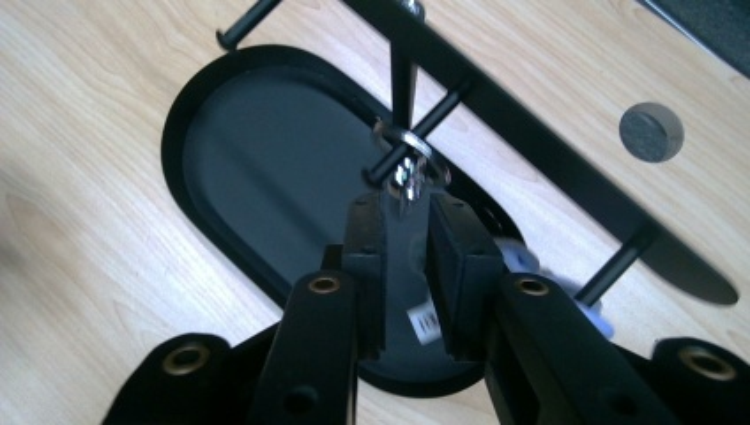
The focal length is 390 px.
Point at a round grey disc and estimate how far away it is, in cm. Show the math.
Location: (650, 131)
Edges: (628, 109), (674, 155)
Size in pixels = sqrt((674 - 628)^2 + (155 - 109)^2) = 65 px
True size: about 5.0 cm
Depth = focal length * true size / size in pixels = 390 * 5.0 / 65 = 30.0 cm
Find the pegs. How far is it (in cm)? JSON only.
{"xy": [434, 114], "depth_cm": 11.6}
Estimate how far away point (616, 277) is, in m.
0.10
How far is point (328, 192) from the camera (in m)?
0.30
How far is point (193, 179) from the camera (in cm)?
30.3
